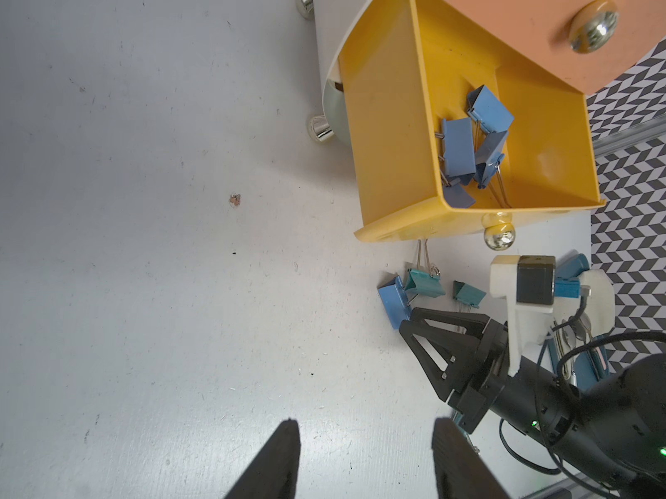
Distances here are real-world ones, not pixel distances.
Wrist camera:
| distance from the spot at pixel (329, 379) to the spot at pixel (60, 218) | 24 cm. |
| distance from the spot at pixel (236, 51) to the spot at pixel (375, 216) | 21 cm. |
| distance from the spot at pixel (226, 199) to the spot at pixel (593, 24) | 27 cm. |
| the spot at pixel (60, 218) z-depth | 21 cm. |
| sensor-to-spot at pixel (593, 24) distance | 16 cm. |
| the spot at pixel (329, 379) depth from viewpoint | 28 cm. |
